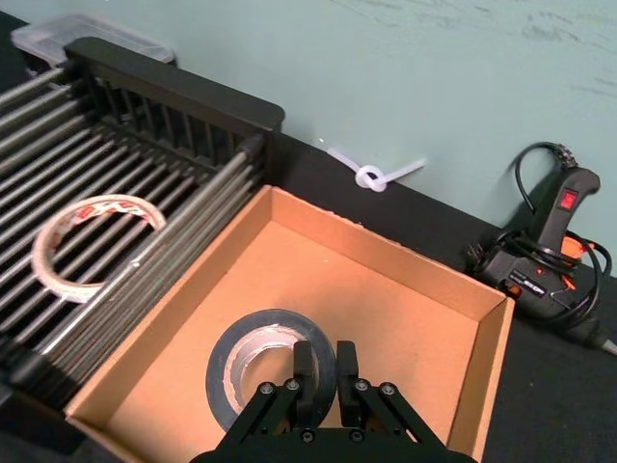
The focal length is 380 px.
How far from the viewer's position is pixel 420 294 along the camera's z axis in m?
0.298

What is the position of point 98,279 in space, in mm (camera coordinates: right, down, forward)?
(-159, 32, 283)

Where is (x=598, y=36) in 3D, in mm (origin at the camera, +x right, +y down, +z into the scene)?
(169, -118, 222)

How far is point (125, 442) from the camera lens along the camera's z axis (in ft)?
0.723

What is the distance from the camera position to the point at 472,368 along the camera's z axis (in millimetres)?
250

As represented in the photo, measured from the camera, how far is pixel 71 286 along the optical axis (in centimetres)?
25.5

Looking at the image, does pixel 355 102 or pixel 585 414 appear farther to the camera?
pixel 355 102

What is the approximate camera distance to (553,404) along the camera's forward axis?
25.4 centimetres

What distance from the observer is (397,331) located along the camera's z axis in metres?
0.278

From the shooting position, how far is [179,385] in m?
0.242

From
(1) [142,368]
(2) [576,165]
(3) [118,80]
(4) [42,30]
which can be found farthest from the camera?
(4) [42,30]

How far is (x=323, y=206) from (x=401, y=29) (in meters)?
0.154

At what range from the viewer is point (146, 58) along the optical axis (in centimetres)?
31.9

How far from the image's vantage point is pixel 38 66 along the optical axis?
0.420 m

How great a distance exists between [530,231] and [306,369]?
0.680 feet

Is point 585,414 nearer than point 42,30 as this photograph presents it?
Yes

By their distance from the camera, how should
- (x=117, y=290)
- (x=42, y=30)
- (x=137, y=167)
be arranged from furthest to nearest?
(x=42, y=30)
(x=137, y=167)
(x=117, y=290)

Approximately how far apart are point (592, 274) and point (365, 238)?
0.205m

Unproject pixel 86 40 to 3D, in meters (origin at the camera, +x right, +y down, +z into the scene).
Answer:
(-0.198, -0.173, 0.331)

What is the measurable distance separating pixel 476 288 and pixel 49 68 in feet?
1.567

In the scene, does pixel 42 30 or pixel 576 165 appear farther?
pixel 42 30

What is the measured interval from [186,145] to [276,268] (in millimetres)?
150

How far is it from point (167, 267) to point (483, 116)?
0.830 feet
